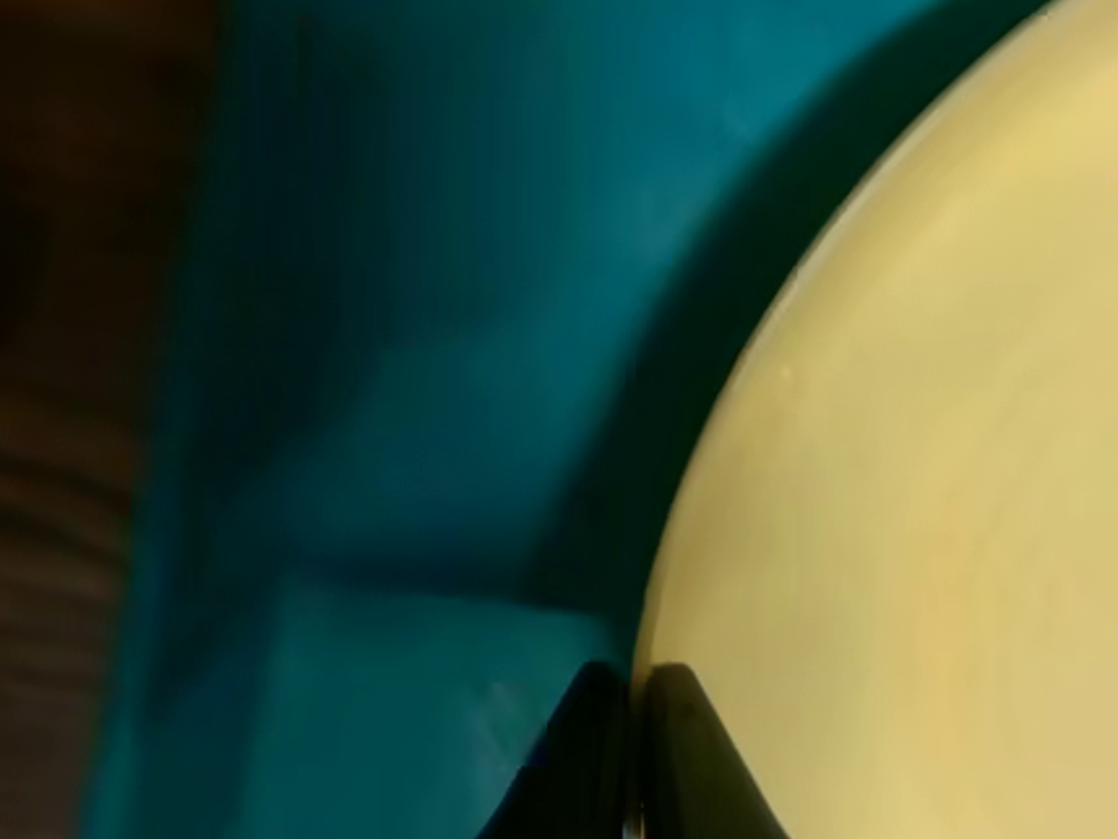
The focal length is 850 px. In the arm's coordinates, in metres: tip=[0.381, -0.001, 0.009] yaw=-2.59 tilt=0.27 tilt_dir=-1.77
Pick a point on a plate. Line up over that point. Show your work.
Plate: pixel (1101, 402)
Where the gripper would land: (606, 635)
Offset right in the image ~ 0.063 m
Offset up in the image ~ 0.030 m
Image right, in the arm's axes = (cos(yaw), sin(yaw)) = (cos(-2.59), sin(-2.59)) = (-0.852, -0.524)
Image up, in the arm's axes = (-sin(yaw), cos(yaw)) = (0.524, -0.852)
Move = offset right * image right + offset up * image up = 0.063 * (-0.852, -0.524) + 0.030 * (0.524, -0.852) = (-0.038, -0.059) m
Goal = tip + move = (0.381, -0.001) + (-0.038, -0.059) = (0.343, -0.060) m
Length of the move = sqrt((-0.038)**2 + (-0.059)**2) = 0.070 m
Lined up before moving (within 0.02 m)? 0.070 >= 0.02, so no
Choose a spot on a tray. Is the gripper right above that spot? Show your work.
Tray: pixel (400, 324)
Where the gripper would land: (606, 635)
Offset right in the image ~ -0.023 m
Offset up in the image ~ 0.041 m
Image right, in the arm's axes = (cos(yaw), sin(yaw)) = (cos(-2.59), sin(-2.59)) = (-0.852, -0.524)
Image up, in the arm's axes = (-sin(yaw), cos(yaw)) = (0.524, -0.852)
Move = offset right * image right + offset up * image up = -0.023 * (-0.852, -0.524) + 0.041 * (0.524, -0.852) = (0.041, -0.023) m
Goal = tip + move = (0.381, -0.001) + (0.041, -0.023) = (0.422, -0.024) m
Length of the move = sqrt(0.041**2 + (-0.023)**2) = 0.047 m
Lined up (within 0.02 m)? 0.047 >= 0.02, so no
